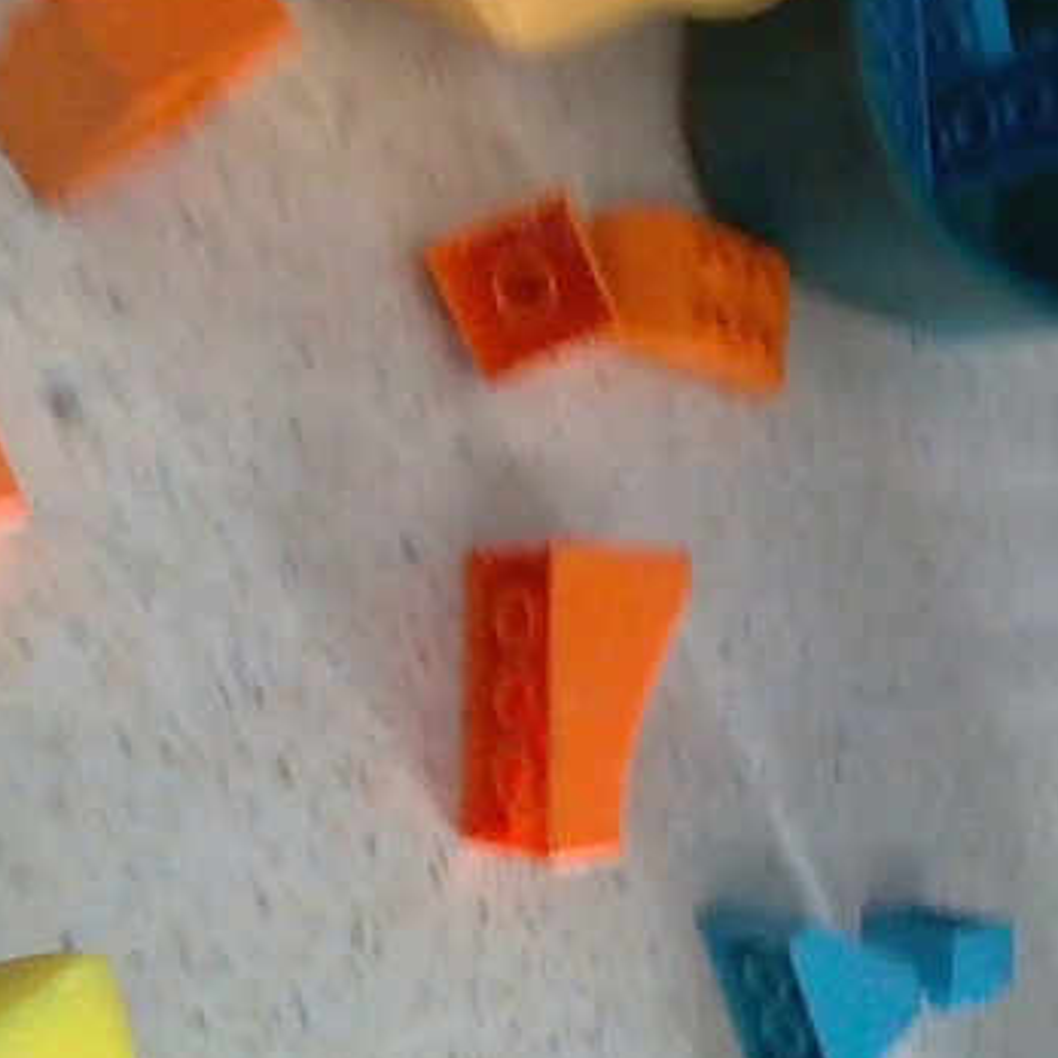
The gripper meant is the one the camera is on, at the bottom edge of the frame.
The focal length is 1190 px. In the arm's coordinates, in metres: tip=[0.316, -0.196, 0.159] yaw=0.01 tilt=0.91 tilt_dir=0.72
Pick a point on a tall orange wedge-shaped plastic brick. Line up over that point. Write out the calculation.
Tall orange wedge-shaped plastic brick: pixel (556, 699)
Going straight down, the gripper lands at: (56, 835)
Gap right in the image: about 0.082 m
Gap up in the image: about 0.023 m
Image right, in the arm's axes = (cos(yaw), sin(yaw)) = (cos(0.01), sin(0.01)) = (1.000, 0.010)
Image up, in the arm's axes = (-sin(yaw), cos(yaw)) = (-0.010, 1.000)
Move = gap right * image right + gap up * image up = 0.082 * (1.000, 0.010) + 0.023 * (-0.010, 1.000) = (0.082, 0.024) m
Goal = tip + move = (0.316, -0.196) + (0.082, 0.024) = (0.398, -0.172) m
Distance to move = sqrt(0.082^2 + 0.024^2) = 0.085 m
Lined up before moving (within 0.02 m)? 0.085 >= 0.02, so no
